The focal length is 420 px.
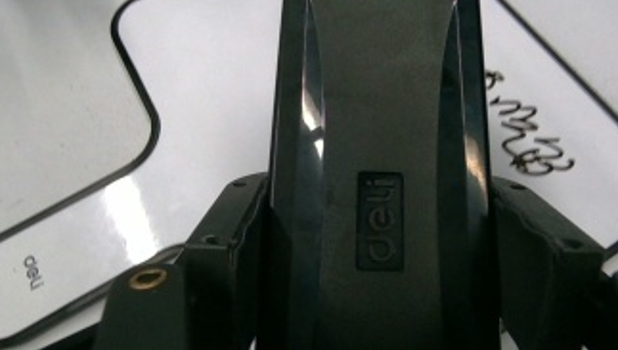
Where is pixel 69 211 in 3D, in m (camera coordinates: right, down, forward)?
(-0.092, 0.014, 0.165)

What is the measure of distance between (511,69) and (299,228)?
140mm

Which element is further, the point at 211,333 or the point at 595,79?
the point at 595,79

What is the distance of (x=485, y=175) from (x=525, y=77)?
115 millimetres

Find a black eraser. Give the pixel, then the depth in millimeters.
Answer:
[375, 192], 76 millimeters

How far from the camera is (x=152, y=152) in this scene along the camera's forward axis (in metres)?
0.172

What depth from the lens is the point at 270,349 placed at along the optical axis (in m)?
0.075

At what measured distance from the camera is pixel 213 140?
17.1cm

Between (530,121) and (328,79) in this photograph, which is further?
(530,121)

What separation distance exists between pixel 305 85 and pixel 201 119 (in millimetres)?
103

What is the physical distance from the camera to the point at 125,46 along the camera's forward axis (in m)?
0.193

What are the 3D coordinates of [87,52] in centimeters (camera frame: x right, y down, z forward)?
(-10.2, -5.7, 19.7)

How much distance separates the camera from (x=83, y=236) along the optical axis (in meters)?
0.161

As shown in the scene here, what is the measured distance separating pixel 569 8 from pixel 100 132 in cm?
21.7

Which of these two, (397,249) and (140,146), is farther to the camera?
(140,146)

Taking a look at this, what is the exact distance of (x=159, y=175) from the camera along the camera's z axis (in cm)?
16.8

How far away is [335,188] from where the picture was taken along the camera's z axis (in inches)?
3.03

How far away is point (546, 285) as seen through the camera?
6.2cm
